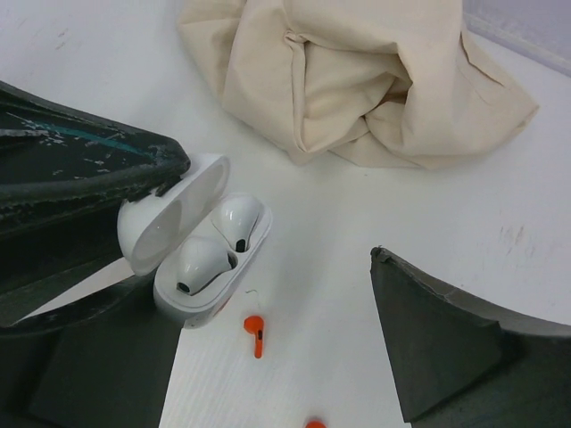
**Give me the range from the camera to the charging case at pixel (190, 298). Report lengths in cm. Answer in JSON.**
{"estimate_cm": 9.4}

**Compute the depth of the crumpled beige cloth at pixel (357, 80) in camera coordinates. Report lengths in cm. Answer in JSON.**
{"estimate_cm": 27.5}

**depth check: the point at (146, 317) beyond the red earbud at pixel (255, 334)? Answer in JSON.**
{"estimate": false}

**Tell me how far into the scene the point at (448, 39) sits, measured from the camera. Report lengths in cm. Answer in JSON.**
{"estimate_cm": 24.5}

